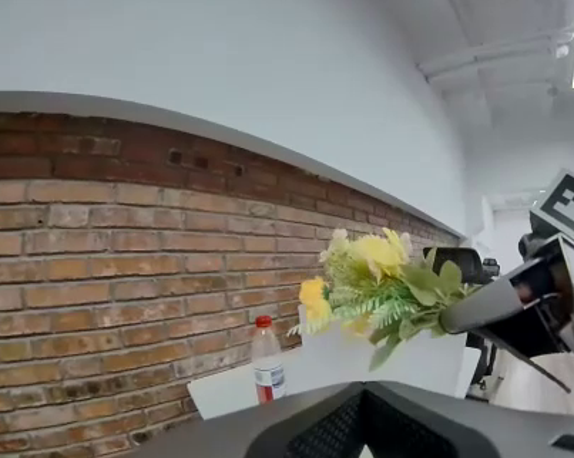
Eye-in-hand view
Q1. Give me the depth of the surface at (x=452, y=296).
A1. About 0.146 m.

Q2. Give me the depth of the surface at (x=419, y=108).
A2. About 1.342 m.

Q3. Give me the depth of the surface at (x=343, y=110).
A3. About 0.804 m.

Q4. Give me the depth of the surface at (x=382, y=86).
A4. About 1.022 m.

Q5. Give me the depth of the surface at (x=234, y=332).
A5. About 0.607 m.

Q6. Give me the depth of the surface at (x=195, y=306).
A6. About 0.566 m.

